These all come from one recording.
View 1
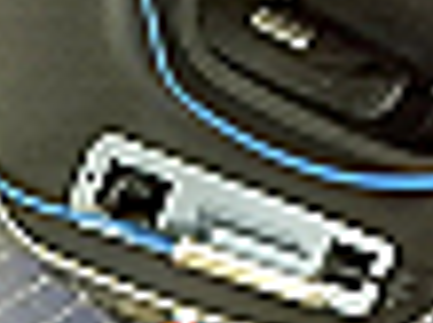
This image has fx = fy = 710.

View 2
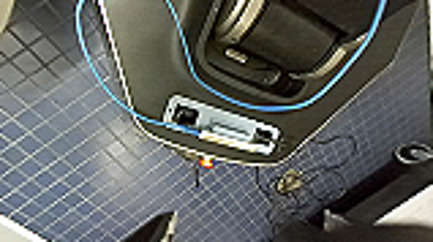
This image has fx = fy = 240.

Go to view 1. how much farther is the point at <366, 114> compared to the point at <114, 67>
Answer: 11.6 centimeters
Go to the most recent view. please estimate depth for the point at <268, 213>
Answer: 107.6 centimeters
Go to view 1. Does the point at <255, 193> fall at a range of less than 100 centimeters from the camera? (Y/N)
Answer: Y
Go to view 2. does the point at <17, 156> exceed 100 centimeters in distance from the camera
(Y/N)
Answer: N
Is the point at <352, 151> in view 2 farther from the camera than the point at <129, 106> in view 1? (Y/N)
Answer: Y
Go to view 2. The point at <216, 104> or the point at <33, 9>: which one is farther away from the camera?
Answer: the point at <33, 9>
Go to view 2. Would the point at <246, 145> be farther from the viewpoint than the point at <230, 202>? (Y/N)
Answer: N
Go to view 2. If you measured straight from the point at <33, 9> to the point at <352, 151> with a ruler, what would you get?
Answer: 124.1 centimeters
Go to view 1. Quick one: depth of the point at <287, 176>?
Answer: 44.2 centimeters
